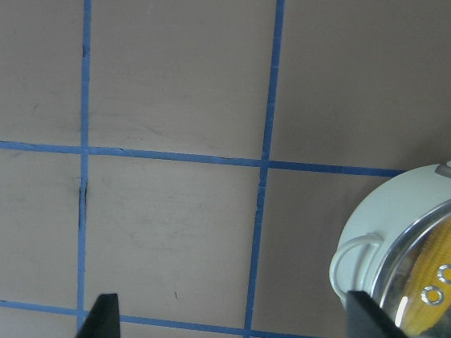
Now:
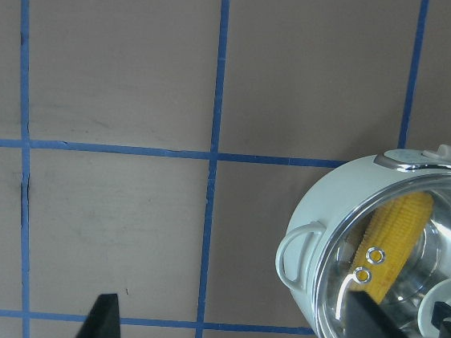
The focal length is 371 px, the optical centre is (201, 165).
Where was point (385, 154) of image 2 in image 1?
[448, 164]
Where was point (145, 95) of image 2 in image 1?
[198, 103]
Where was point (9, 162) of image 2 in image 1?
[69, 167]
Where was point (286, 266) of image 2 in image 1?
[340, 277]
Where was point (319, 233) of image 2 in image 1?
[376, 245]
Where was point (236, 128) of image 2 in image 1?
[288, 135]
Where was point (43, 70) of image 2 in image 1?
[102, 80]
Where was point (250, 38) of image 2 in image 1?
[304, 45]
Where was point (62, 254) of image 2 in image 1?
[116, 256]
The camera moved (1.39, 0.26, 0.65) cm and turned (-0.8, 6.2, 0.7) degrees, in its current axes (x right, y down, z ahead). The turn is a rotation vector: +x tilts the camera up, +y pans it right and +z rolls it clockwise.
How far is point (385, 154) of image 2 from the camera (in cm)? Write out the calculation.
Match in image 1: (448, 164)
Lens distortion: small
Without the rotation = (448, 164) rotated by (0.8, -6.2, -0.7) degrees = (394, 156)
Parallax in x = 394 − 385 = 9 px, too small to triangulate
Estimated depth ≈ 40.8 cm
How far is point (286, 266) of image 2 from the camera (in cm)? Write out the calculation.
Match in image 1: (340, 277)
Lens distortion: small
Without the rotation = (340, 277) rotated by (0.8, -6.2, -0.7) degrees = (297, 266)
Parallax in x = 297 − 286 = 11 px
Pixels from centre = 297 − 201 = 96 px
Depth = (focal length × move right − pixels from centre × move ahead) / parallax = (371 × 1.39 − 96 × 0.65) / 11 = (515.69 − 62.4) / 11 = 453.29 / 11 = 41.2 cm
